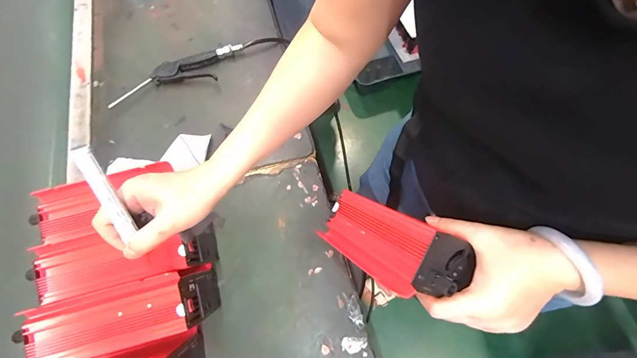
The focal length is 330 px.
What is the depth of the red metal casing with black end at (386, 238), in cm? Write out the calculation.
Edge pixels: (326, 222), (468, 286)
Actual size parallel to the image plane ≈ 17.1 cm
Size in pixels = √((468 − 326)² + (286 − 222)²) = 156 px
Distance from the camera = focal length × actual size / size in pixels = 330 × 17.1 / 156 = 36.2 cm
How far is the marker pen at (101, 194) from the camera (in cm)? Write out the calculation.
Edge pixels: (76, 146), (131, 238)
Actual size parallel to the image plane ≈ 9.1 cm
Size in pixels = √((131 − 76)² + (238 − 146)²) = 107 px
Distance from the camera = focal length × actual size / size in pixels = 330 × 9.1 / 107 = 28.1 cm
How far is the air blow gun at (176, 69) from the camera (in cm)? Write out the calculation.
Edge pixels: (107, 108), (243, 46)
Actual size parallel to the image plane ≈ 29.7 cm
Size in pixels = √((243 − 107)² + (108 − 46)²) = 149 px
Distance from the camera = focal length × actual size / size in pixels = 330 × 29.7 / 149 = 65.8 cm
